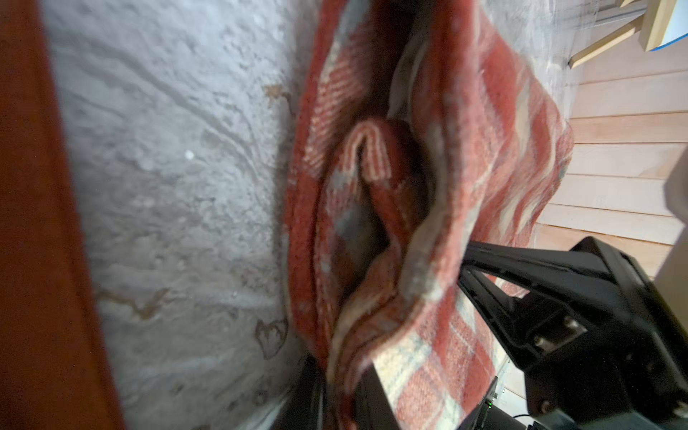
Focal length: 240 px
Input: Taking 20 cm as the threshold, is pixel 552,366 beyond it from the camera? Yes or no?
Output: no
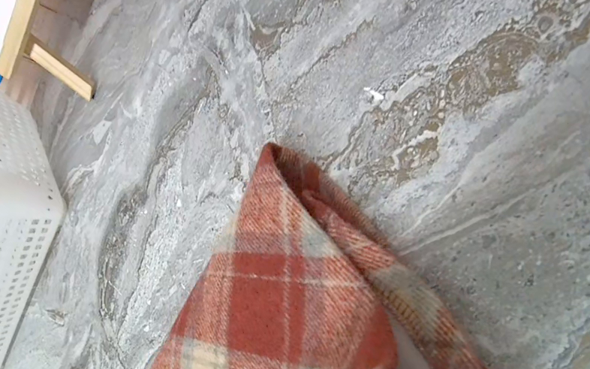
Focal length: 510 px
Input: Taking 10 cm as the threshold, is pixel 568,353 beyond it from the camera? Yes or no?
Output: yes
